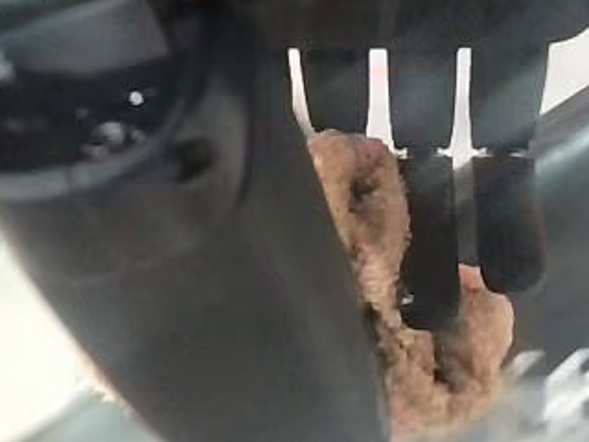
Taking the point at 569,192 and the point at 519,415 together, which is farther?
the point at 569,192

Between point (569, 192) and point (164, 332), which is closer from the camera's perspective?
point (164, 332)

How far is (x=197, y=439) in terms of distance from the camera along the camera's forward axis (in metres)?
0.08

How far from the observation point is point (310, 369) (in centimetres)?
7.3

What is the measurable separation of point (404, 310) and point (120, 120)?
0.06 metres

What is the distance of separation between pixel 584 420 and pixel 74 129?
138 mm

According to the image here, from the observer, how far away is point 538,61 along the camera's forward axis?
0.10 m

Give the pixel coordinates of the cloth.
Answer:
(435, 378)

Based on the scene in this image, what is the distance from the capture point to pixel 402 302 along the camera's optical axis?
100 mm

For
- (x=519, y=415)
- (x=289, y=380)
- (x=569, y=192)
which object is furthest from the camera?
(x=569, y=192)

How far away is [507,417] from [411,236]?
0.08 metres

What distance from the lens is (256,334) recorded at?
6.7cm

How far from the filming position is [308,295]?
0.07 meters

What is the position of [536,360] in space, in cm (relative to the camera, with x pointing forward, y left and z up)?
(15.1, -6.9, -4.0)

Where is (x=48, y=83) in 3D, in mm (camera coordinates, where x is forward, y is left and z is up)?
(55, 23, 13)

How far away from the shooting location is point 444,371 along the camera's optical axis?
0.348 ft

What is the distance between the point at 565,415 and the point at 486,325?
0.178ft

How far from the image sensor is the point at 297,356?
0.07m
